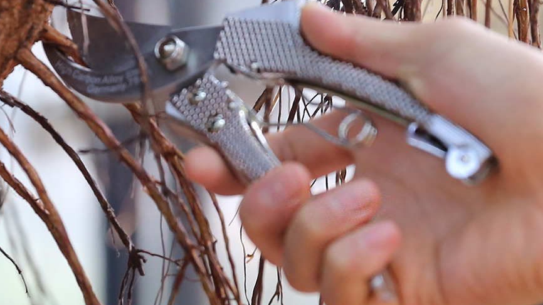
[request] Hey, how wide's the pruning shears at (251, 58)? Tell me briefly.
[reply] Roughly 7.0 cm.
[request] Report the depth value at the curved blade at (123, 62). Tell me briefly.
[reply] Maybe 36.2 cm.
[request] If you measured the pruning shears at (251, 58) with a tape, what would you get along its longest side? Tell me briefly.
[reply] Looks like 19.1 cm.
